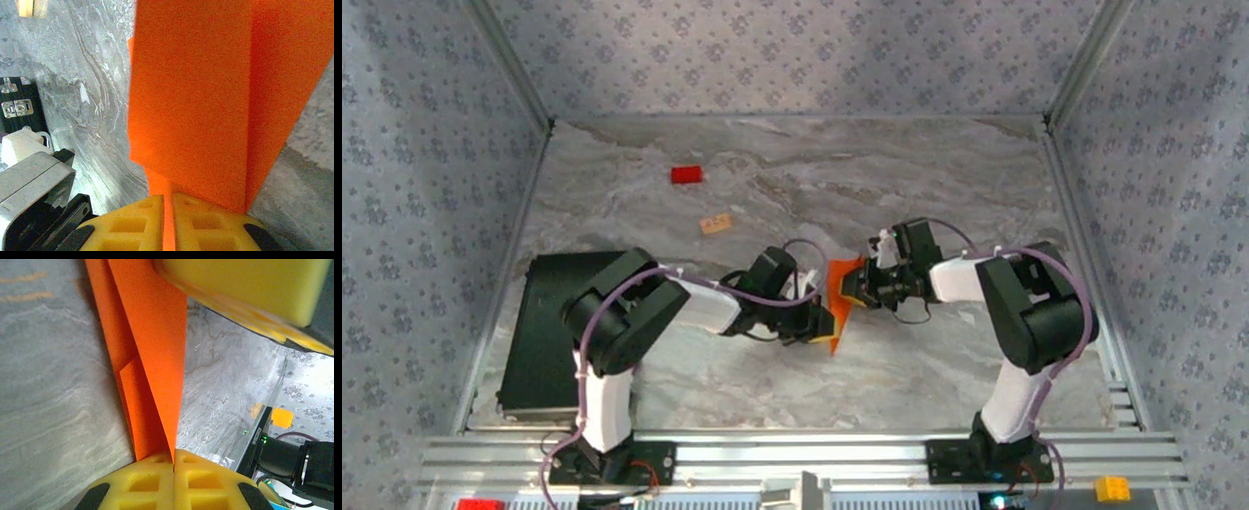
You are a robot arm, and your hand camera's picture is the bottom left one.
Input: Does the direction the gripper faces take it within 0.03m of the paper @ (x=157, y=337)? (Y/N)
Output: N
